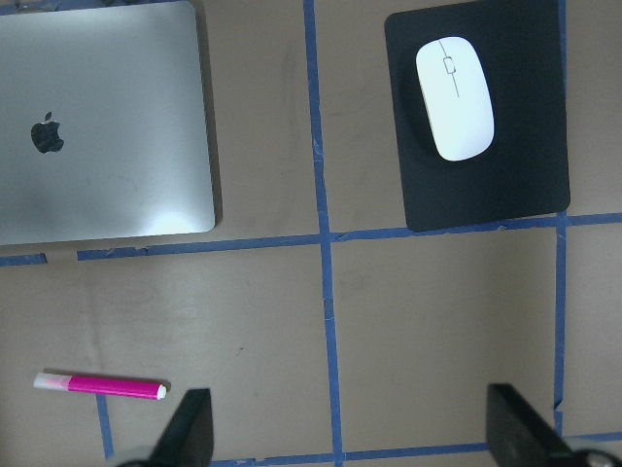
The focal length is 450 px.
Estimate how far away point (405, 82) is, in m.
0.430
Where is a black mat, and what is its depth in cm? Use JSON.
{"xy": [525, 185], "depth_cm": 44.5}
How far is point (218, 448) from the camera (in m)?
0.484
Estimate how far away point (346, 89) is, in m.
0.432
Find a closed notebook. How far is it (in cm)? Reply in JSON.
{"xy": [106, 126], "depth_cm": 42.9}
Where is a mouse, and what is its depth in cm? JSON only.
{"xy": [456, 98], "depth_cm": 40.8}
